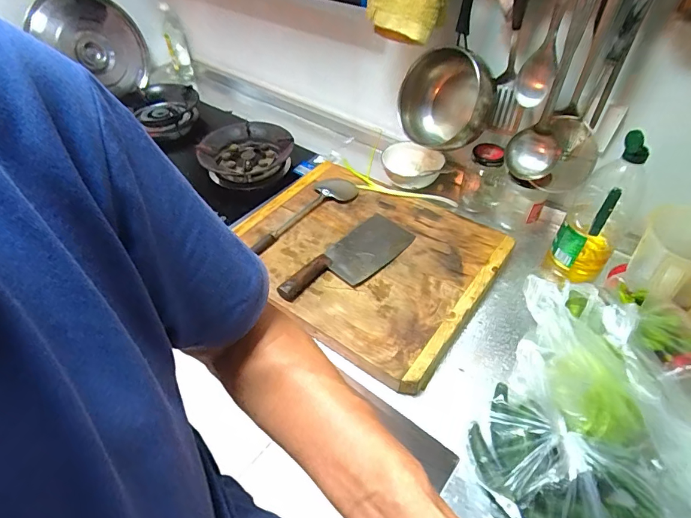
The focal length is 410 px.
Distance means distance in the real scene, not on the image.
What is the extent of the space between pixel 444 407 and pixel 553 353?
0.187 metres

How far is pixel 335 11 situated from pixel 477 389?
32.48 inches

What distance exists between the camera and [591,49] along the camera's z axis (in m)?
0.642

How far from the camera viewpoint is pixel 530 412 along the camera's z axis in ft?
1.816

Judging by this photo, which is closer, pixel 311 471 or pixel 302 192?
pixel 311 471

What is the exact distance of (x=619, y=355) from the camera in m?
0.510

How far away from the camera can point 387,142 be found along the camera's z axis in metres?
1.114

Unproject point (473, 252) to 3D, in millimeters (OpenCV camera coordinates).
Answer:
(255, -12, 818)

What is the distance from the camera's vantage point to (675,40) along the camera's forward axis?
1.976ft

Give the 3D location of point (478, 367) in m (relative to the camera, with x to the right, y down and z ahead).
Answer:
(0.221, 0.181, 0.688)

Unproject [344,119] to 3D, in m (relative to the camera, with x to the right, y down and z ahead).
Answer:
(-0.004, -0.399, 1.178)

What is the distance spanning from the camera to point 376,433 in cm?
29.9

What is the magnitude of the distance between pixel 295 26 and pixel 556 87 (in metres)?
0.692

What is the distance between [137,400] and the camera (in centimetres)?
22.0

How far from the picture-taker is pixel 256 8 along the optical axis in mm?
1150

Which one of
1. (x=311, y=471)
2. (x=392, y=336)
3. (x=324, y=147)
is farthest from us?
(x=324, y=147)

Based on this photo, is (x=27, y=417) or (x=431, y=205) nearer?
(x=27, y=417)

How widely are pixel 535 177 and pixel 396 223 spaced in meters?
0.282

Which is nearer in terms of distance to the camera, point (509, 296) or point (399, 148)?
point (509, 296)

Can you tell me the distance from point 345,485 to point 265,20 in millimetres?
1213

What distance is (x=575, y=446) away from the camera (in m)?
0.499

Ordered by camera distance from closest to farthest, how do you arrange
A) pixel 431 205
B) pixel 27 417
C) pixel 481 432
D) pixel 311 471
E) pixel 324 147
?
1. pixel 27 417
2. pixel 311 471
3. pixel 481 432
4. pixel 431 205
5. pixel 324 147

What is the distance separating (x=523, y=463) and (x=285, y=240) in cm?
56.8
